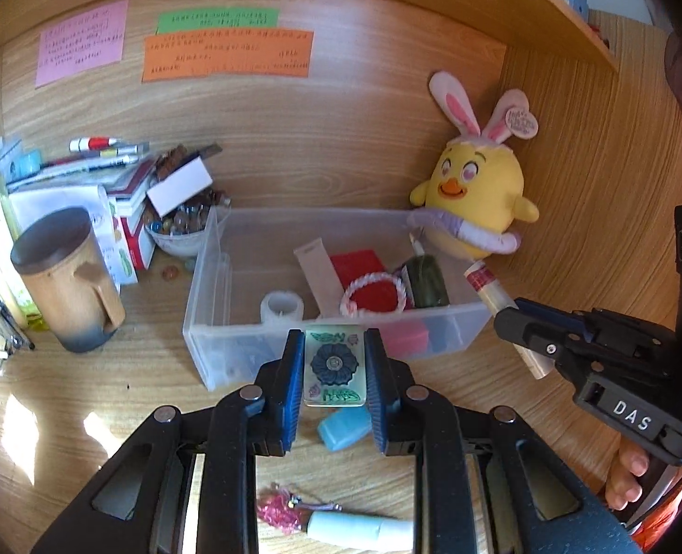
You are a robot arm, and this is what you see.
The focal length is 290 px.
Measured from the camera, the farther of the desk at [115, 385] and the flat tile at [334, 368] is the desk.
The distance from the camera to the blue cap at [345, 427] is 0.17 m.
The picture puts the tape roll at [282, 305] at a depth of 0.26 m.
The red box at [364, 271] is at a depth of 0.31 m.
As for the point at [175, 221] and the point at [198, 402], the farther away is the point at [175, 221].
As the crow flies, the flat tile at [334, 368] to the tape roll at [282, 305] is 0.15 m.
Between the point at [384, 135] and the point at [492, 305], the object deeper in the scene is the point at [384, 135].
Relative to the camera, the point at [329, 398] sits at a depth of 0.11 m.
